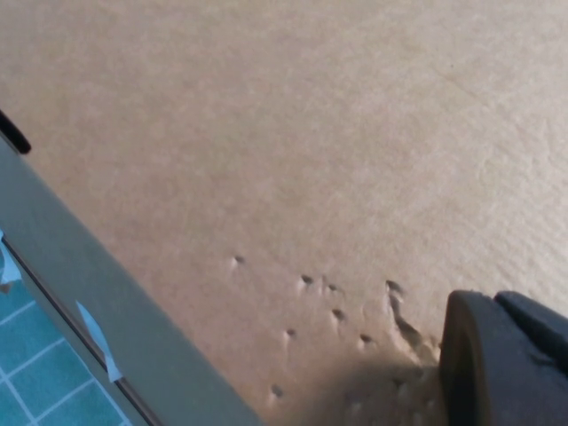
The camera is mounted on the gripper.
- point (365, 162) camera depth: 16.7 centimeters
- point (493, 174) camera depth: 17.1 centimeters
- point (47, 141) camera depth: 15.7 centimeters
- point (527, 399) camera depth: 7.4 centimeters
